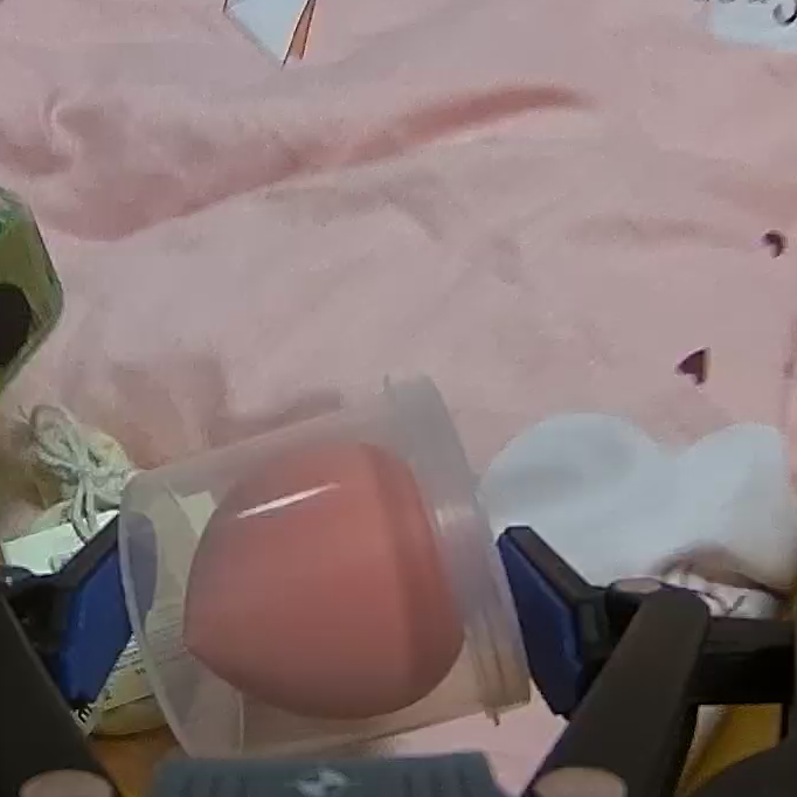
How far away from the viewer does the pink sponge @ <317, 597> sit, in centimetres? Approximately 11.4 centimetres.
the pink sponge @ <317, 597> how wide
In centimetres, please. 3.6 centimetres or so.
